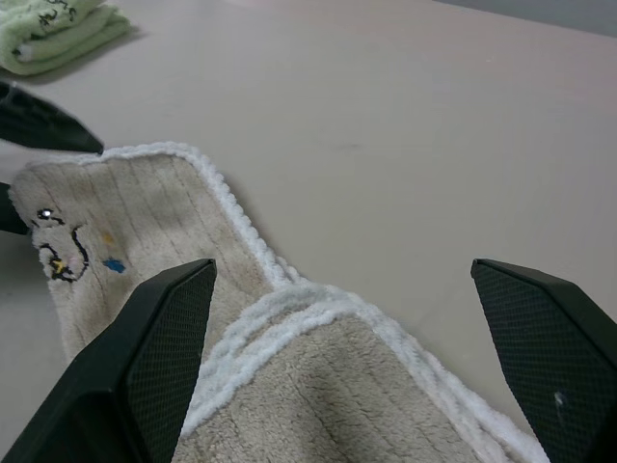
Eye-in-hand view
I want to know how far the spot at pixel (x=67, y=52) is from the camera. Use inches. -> Close to 15.8 in.
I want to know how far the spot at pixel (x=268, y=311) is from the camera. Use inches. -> Close to 6.5 in.
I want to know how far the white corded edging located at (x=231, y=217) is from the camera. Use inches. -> Close to 8.5 in.
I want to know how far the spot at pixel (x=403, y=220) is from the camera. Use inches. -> Close to 8.8 in.
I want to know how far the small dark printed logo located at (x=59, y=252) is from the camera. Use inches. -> Close to 7.9 in.
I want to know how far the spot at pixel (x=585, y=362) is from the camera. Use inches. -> Close to 2.4 in.
